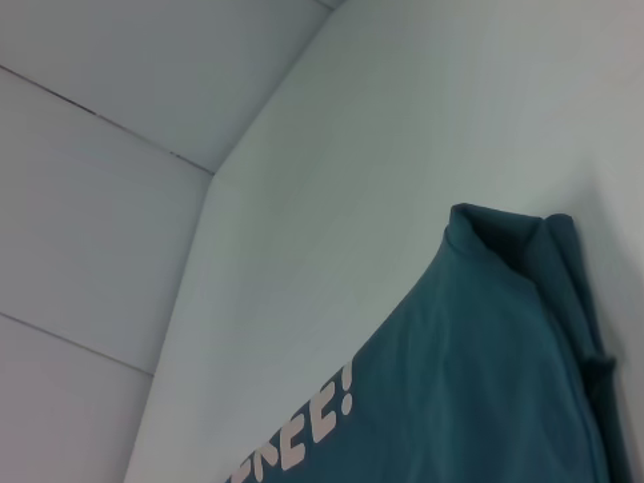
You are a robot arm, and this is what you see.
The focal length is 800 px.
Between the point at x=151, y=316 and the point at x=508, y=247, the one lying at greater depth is the point at x=151, y=316.
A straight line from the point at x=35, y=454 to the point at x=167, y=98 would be fifty-four centimetres long.
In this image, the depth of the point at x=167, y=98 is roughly one hundred twenty-one centimetres.
